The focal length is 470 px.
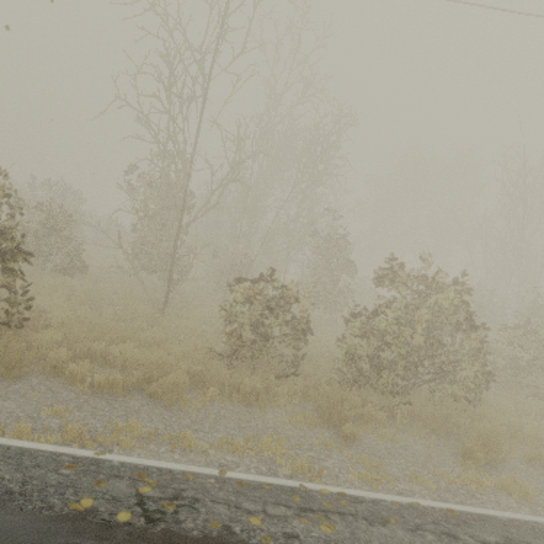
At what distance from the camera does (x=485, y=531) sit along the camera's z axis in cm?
546

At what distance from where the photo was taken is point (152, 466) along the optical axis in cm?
515

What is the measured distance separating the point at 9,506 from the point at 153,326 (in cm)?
776

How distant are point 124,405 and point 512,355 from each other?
40.3 feet

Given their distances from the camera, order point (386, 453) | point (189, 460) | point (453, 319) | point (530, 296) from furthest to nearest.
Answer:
1. point (530, 296)
2. point (453, 319)
3. point (386, 453)
4. point (189, 460)

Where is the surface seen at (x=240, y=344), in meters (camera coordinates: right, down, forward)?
(-0.69, 1.60, 9.96)

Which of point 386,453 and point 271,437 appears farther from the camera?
point 386,453

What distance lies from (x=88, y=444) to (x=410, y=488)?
445 cm

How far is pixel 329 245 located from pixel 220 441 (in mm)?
12168

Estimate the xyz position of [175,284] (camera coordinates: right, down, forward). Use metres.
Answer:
(-3.65, 0.54, 17.33)

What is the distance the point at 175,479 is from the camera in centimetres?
497

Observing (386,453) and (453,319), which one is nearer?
(386,453)

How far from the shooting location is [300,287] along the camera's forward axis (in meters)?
19.5

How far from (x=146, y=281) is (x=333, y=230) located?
7.90 meters

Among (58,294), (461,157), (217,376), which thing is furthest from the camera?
(461,157)

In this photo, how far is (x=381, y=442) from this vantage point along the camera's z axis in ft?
26.3

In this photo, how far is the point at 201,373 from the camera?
959cm

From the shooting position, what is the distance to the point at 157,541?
3.83 metres

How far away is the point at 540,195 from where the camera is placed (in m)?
23.3

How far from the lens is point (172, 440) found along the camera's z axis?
6.14m

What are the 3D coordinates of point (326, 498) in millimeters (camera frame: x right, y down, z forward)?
(640, 2698, 5365)

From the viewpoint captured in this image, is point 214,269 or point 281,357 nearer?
point 281,357

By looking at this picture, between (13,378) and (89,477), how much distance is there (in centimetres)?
325
